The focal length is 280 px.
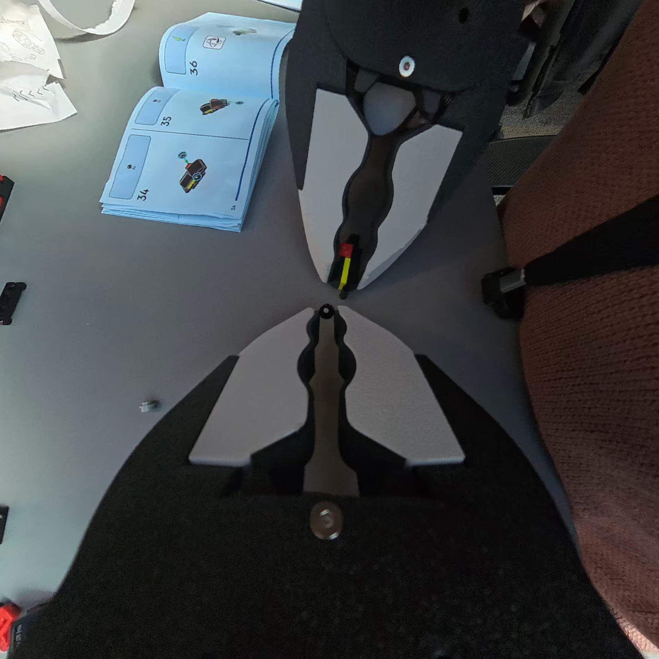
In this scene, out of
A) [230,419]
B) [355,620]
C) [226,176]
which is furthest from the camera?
[226,176]

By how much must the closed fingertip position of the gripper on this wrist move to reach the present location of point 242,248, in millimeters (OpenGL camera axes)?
(-60, 47, -50)

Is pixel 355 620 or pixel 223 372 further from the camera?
pixel 223 372

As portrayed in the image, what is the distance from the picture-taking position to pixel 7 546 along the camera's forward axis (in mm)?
134

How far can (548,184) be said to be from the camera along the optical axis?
0.16m

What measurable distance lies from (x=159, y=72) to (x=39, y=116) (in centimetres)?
10.5

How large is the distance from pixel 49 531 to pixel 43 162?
256 millimetres

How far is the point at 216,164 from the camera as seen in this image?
20.2 cm

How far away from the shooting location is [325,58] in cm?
11.3

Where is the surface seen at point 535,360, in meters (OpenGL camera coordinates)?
(0.116, -0.018, -0.156)

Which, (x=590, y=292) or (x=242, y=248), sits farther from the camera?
(x=242, y=248)

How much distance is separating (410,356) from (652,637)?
0.20 m

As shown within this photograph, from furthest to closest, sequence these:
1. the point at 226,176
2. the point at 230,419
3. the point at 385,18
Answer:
1. the point at 226,176
2. the point at 385,18
3. the point at 230,419

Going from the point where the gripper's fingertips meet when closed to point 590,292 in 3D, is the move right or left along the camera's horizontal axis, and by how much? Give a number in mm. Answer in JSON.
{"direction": "right", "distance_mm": 118}

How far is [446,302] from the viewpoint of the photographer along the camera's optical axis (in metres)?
0.18

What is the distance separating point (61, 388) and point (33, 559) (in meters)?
0.08

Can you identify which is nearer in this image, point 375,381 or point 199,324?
point 375,381

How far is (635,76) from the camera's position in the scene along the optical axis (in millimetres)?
116

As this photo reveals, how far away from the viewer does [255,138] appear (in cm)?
20.5

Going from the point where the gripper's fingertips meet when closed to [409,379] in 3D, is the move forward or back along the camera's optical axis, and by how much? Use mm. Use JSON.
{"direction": "back", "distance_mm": 58}

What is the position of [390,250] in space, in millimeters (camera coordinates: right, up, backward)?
(34, 45, -157)

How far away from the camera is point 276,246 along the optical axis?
194 mm

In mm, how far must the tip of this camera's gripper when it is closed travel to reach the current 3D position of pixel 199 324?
87

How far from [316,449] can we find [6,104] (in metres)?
0.36

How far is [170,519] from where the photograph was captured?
5.2cm

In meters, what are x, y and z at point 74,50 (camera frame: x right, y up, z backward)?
(-0.238, 0.261, -0.259)

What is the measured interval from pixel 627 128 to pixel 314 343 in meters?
0.16
